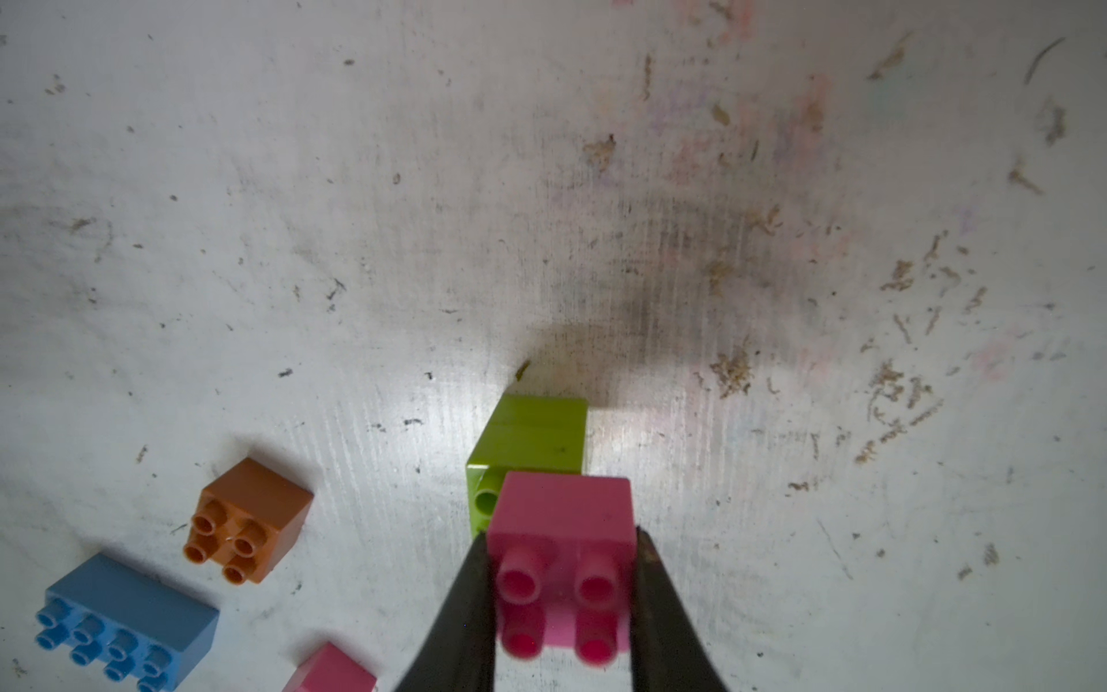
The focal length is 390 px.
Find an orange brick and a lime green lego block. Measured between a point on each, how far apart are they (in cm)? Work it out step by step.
Orange brick: pixel (251, 510), depth ≈ 14.6 cm
Lime green lego block: pixel (532, 438), depth ≈ 12.1 cm
Difference across the image ≈ 11.3 cm
Depth difference = 14.6 - 12.1 = 2.5 cm
Straight-line distance = √(difference across the image² + depth difference²) = √(11.3² + 2.5²) = 11.6 cm
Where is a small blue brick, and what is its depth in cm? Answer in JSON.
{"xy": [124, 621], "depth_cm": 17.1}
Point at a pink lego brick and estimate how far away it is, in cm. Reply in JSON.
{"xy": [563, 539], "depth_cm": 8.2}
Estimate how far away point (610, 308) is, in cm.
13.0
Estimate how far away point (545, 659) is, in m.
0.18
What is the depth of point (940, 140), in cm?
10.9
